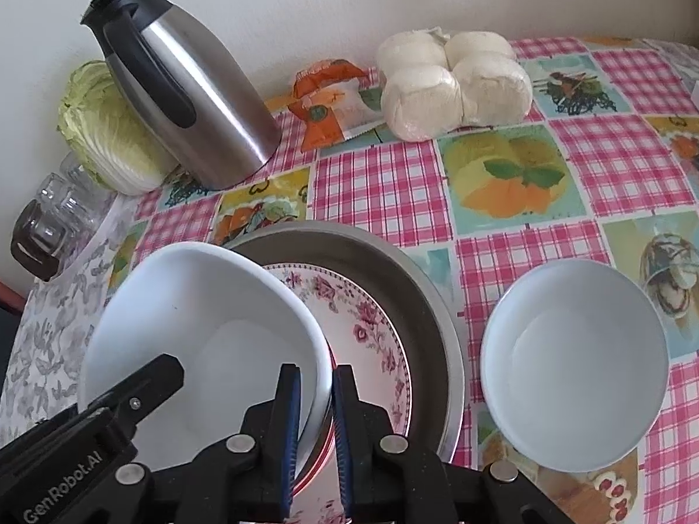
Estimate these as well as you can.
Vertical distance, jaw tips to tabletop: 11.8cm
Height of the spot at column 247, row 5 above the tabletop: 14.0cm
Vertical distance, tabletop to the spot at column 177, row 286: 13.9cm
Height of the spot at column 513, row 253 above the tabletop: 0.0cm
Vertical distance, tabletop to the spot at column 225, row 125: 6.7cm
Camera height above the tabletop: 23.8cm
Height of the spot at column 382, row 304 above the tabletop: 5.3cm
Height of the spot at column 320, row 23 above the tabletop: 7.2cm
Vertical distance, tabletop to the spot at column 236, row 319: 11.6cm
